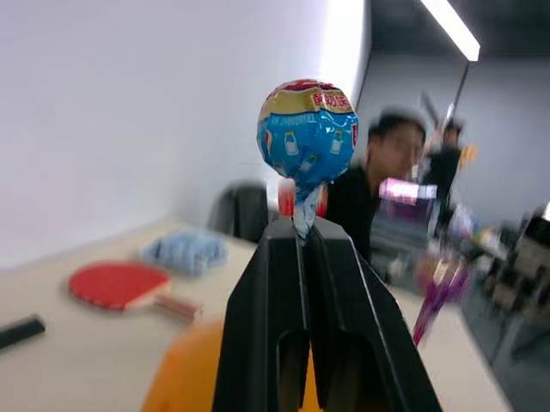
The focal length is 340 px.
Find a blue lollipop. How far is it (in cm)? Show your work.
Pixel: (306, 142)
Endpoints: (275, 170), (357, 132)
Span in the image = √((357 - 275)² + (170 - 132)²) = 90 px
Real span ≈ 2.4 cm
Depth = focal length × real span / span in the image = 340 × 2.4 / 90 = 9.1 cm
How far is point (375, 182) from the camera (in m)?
1.050
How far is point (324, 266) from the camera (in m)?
0.070
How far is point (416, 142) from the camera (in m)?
0.979
